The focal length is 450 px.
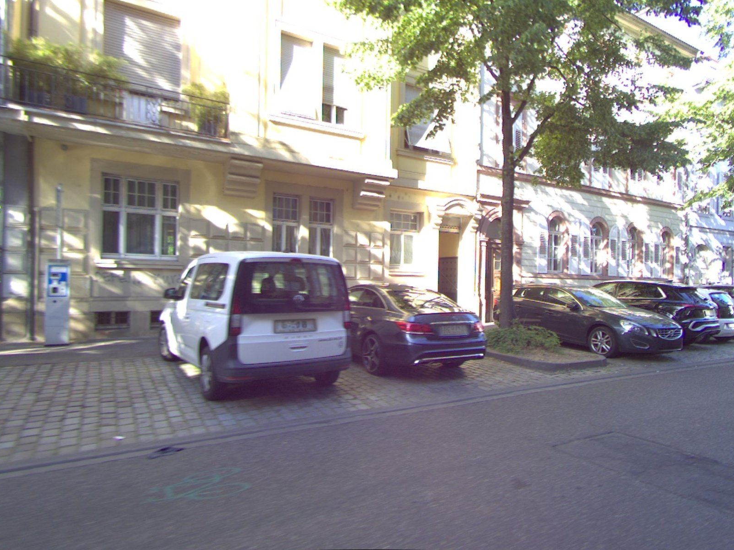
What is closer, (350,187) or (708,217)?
(350,187)

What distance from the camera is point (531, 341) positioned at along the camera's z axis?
30.4ft

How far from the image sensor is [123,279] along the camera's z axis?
34.3ft

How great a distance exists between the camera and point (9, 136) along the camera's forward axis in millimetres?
9476

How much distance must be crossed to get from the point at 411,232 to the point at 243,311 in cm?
1015

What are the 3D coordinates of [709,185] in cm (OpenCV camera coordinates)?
(1491, -374, 1945)

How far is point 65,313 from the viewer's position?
30.2ft

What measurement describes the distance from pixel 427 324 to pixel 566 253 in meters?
13.6

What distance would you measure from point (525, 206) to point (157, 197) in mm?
12556

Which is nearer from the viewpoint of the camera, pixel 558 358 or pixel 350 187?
pixel 558 358

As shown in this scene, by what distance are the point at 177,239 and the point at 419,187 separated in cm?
736

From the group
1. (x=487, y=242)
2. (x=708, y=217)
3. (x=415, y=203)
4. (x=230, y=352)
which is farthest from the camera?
(x=708, y=217)

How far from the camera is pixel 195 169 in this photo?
11.2 metres

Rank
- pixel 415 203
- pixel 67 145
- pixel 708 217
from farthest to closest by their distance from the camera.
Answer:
pixel 708 217
pixel 415 203
pixel 67 145

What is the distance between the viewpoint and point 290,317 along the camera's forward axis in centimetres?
550

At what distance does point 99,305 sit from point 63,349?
173 cm

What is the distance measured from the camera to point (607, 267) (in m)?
19.4

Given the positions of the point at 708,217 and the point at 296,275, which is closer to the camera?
the point at 296,275

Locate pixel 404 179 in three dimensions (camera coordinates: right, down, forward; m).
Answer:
(1.18, -2.86, 14.12)

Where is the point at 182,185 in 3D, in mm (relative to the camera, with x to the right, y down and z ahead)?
(-4474, -2084, 11055)

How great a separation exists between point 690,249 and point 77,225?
88.8 ft

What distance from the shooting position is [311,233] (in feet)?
44.0

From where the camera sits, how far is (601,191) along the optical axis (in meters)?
19.2
